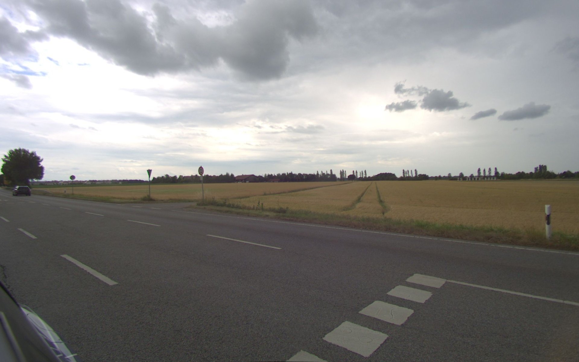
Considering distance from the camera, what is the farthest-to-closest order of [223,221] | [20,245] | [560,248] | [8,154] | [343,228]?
[8,154]
[223,221]
[343,228]
[20,245]
[560,248]

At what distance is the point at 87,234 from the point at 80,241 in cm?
124

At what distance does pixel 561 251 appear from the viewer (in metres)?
6.63

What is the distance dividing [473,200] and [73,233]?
3234 centimetres

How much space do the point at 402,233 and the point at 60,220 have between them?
45.8 feet

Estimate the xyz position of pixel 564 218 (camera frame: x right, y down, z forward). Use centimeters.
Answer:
(1228, 166, 1320)

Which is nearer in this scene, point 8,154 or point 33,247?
point 33,247

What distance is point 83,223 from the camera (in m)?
12.0

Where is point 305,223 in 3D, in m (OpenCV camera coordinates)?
(0.83, 1.69, 11.90)

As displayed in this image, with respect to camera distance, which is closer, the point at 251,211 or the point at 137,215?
the point at 137,215

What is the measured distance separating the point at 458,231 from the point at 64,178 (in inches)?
1824

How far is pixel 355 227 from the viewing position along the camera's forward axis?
420 inches

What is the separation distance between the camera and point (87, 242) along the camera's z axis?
25.7 feet

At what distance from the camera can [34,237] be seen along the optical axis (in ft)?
27.9

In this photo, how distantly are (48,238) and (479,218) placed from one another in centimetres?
1607

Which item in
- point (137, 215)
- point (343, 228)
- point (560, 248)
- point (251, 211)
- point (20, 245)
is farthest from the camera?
point (251, 211)

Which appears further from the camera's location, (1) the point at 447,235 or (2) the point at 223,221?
(2) the point at 223,221

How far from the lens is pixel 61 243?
24.7ft

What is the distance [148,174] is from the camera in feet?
87.8

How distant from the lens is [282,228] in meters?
10.3

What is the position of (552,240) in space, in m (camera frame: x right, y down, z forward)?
(6.48, 1.42, 7.28)

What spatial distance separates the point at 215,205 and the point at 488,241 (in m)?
17.1

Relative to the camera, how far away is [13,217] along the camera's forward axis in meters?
14.3
